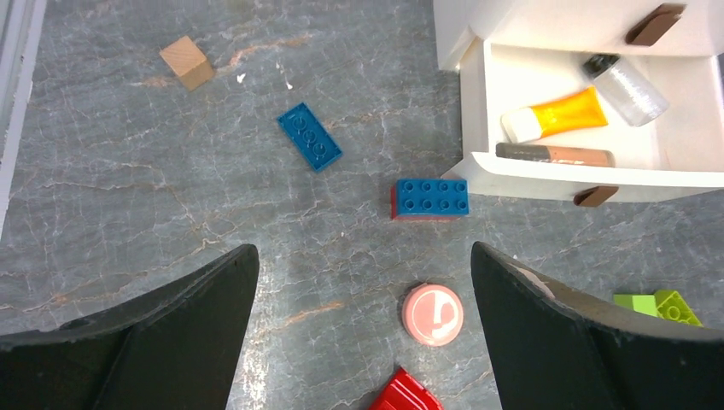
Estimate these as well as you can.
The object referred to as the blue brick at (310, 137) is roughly 6.5 centimeters long.
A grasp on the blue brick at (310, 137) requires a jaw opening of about 3.1 centimeters.
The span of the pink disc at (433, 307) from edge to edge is 5.5 centimeters.
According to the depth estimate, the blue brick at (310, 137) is 35.6 centimeters from the camera.
